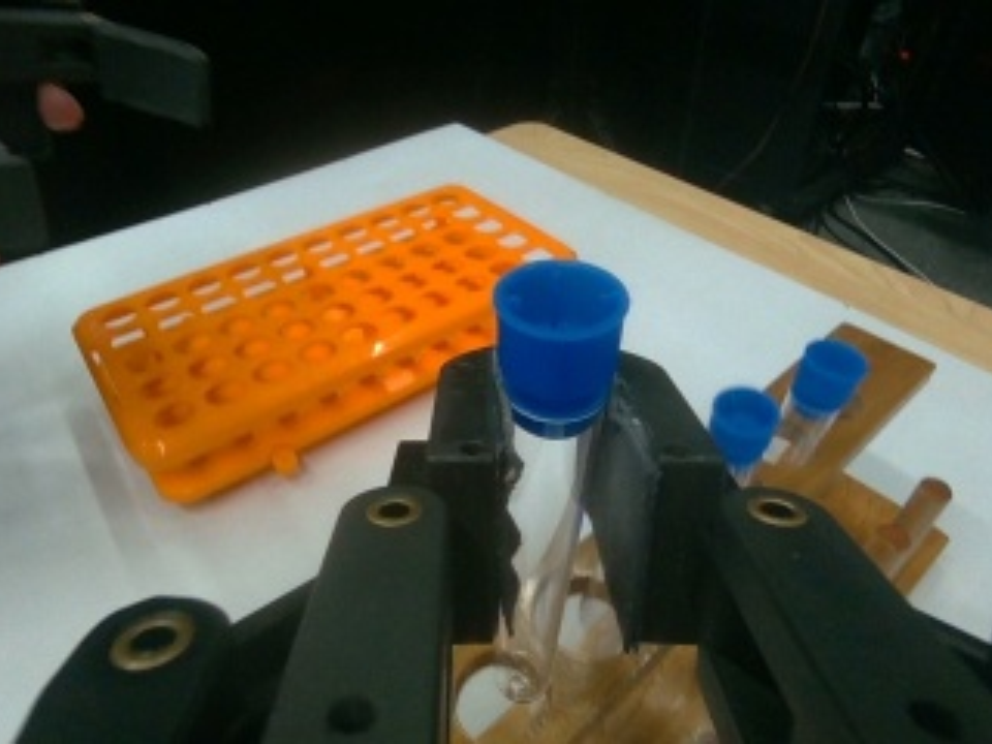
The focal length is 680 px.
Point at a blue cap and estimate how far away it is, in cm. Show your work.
Pixel: (559, 299)
Opposite edges: (561, 261), (561, 435)
Span in pixels = 435 - 261 = 174 px
True span ≈ 2.0 cm
Distance = focal length * true span / span in pixels = 680 * 2.0 / 174 = 7.8 cm
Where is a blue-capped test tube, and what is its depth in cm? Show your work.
Pixel: (835, 364)
Opposite edges: (789, 392), (836, 415)
Span in pixels = sqrt((836 - 789)^2 + (415 - 392)^2) = 52 px
True span ≈ 1.4 cm
Distance = focal length * true span / span in pixels = 680 * 1.4 / 52 = 18.3 cm
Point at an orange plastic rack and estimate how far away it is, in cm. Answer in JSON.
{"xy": [246, 358], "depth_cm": 31.3}
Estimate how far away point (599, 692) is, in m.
0.16
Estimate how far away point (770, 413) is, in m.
0.17
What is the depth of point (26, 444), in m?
0.34
